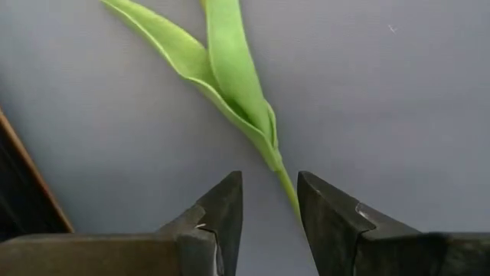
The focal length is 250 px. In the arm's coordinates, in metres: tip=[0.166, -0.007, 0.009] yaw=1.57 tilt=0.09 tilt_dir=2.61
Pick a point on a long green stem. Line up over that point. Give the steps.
Long green stem: pixel (289, 191)
Spot straight below the gripper: (265, 167)
Offset right in the image ≈ 0.014 m
Offset up in the image ≈ -0.015 m
Image right, in the arm's axes = (cos(yaw), sin(yaw)) = (cos(1.57), sin(1.57)) = (0.001, 1.000)
Image up, in the arm's axes = (-sin(yaw), cos(yaw)) = (-1.000, 0.001)
Move = offset right · image right + offset up · image up = 0.014 · (0.001, 1.000) + (-0.015) · (-1.000, 0.001) = (0.015, 0.014) m
Goal = tip + move = (0.166, -0.007) + (0.015, 0.014) = (0.181, 0.007) m
Distance to move = √(0.015² + 0.014²) = 0.021 m
Lined up before moving (within 0.02 m)? 0.021 ≥ 0.02, so no
